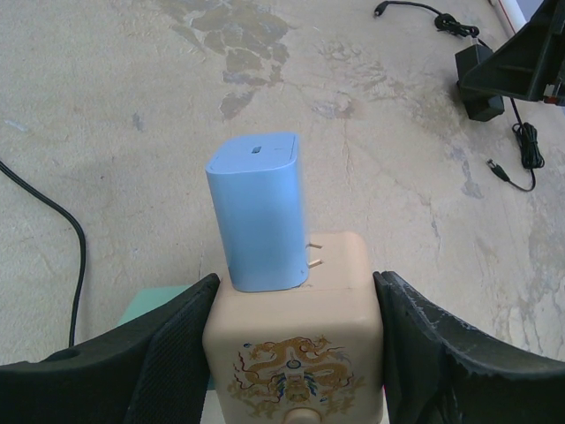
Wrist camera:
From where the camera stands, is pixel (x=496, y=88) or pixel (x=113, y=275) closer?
Pixel (x=113, y=275).
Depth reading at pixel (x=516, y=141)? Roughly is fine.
439 millimeters.
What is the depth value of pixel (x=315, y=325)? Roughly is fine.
109 millimeters.
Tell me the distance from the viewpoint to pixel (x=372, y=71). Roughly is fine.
342 millimeters.
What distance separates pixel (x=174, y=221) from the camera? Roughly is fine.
210 millimeters.
